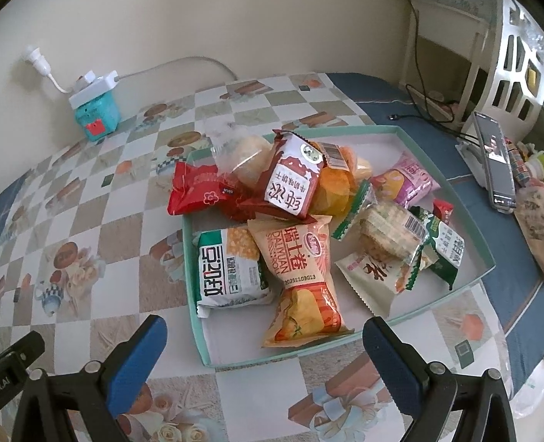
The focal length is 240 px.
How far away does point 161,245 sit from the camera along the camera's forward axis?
223 mm

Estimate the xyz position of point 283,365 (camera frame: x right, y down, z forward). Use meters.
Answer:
(0.010, 0.108, 0.155)

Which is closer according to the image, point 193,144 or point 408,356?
point 408,356

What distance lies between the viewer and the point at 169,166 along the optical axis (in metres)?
0.30

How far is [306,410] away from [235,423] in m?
0.06

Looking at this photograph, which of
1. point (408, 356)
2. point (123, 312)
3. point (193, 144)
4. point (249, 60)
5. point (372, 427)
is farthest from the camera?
point (249, 60)

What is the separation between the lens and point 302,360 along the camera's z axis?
0.514 ft

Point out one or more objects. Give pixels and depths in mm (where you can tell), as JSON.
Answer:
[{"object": "shallow teal tray", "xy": [197, 323], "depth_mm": 155}, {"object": "snacks", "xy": [297, 215], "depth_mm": 180}, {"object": "red packet", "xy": [197, 192], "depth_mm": 195}, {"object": "teal box", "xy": [97, 117], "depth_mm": 349}, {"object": "phone", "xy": [495, 161]}]

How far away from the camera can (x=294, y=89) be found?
424 millimetres

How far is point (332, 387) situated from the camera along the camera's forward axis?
0.463 feet

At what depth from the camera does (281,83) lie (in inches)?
17.10

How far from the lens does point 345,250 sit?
20.9 centimetres

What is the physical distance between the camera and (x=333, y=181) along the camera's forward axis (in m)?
0.20

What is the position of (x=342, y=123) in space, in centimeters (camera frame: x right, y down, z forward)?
(11.0, -15.6, 34.0)

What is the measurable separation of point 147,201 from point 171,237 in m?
0.07

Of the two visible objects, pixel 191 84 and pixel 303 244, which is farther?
pixel 191 84

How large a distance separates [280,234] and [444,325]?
178 millimetres

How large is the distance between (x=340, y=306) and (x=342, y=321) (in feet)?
0.10
